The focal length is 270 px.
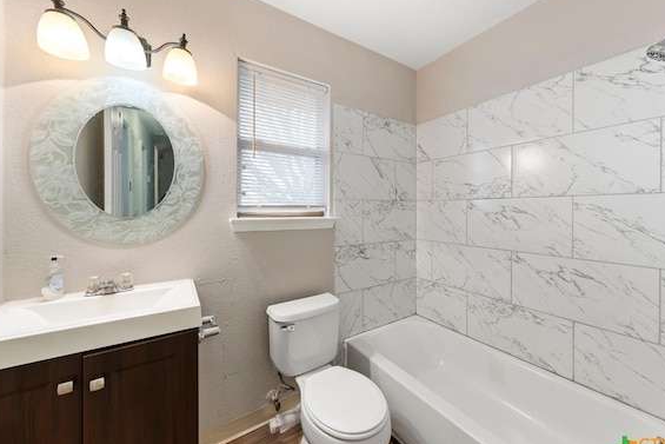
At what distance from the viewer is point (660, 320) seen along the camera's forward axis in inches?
45.3

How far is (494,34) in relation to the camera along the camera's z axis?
1.74 meters

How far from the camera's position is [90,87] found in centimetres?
120

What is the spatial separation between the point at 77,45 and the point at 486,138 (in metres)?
2.18

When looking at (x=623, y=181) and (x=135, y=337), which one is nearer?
(x=135, y=337)

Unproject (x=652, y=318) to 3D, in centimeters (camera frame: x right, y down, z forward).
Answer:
(146, 44, 117)

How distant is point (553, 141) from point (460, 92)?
2.50ft

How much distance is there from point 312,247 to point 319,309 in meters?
0.41

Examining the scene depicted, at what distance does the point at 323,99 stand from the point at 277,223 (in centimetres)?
94

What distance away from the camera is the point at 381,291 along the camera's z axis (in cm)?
211

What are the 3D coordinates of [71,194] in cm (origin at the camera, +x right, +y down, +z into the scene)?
(-112, -12, 119)

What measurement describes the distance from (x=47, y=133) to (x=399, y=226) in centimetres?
208

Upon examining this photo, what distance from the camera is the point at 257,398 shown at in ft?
5.35

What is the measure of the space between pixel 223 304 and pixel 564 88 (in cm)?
224

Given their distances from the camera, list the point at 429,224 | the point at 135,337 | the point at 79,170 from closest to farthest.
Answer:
1. the point at 135,337
2. the point at 79,170
3. the point at 429,224

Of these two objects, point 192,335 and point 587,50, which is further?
point 587,50

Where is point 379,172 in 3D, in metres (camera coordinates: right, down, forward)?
(0.37, -0.39, 2.07)

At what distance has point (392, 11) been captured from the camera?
164 centimetres

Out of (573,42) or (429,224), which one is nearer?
(573,42)

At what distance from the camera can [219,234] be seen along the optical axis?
1.50 m

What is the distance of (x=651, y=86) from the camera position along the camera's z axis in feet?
3.79

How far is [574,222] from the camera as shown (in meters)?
1.39

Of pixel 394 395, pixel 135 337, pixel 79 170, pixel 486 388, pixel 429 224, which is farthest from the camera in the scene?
pixel 429 224
